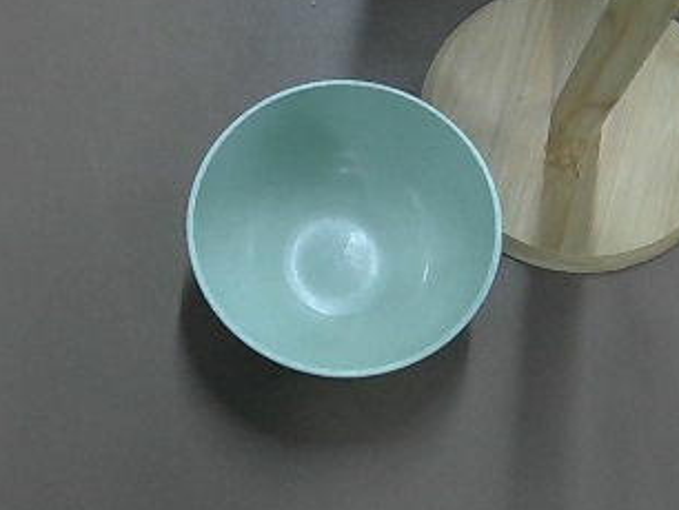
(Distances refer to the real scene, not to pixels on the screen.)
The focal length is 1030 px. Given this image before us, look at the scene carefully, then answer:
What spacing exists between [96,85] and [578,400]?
0.281m

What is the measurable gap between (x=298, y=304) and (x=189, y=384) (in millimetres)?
63

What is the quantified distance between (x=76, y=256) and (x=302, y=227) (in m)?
0.111

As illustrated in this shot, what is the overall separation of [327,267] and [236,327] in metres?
0.074

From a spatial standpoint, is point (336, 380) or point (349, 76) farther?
point (349, 76)

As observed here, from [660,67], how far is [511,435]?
19.7 cm

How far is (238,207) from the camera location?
0.464 m

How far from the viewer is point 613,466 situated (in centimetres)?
46.8

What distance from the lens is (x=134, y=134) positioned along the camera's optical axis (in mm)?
510

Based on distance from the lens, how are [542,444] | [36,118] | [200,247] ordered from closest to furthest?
[200,247] → [542,444] → [36,118]

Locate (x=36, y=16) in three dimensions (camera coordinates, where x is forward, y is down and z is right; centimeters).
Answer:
(52.8, -12.4, -15.8)

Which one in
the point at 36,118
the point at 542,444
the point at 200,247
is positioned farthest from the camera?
the point at 36,118

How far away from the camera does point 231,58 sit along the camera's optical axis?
52.3cm

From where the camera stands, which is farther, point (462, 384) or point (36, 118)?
point (36, 118)

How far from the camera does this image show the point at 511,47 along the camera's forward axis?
518 mm

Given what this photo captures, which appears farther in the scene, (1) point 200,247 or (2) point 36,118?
(2) point 36,118

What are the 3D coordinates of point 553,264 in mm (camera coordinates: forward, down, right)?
(492, 5, 101)

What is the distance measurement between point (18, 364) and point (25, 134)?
0.118 metres

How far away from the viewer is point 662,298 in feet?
1.613

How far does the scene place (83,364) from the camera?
18.68 inches

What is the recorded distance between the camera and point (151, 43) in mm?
525

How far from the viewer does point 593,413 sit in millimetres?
475

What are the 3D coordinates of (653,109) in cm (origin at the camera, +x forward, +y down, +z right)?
(50.9, -7.1, 15.2)
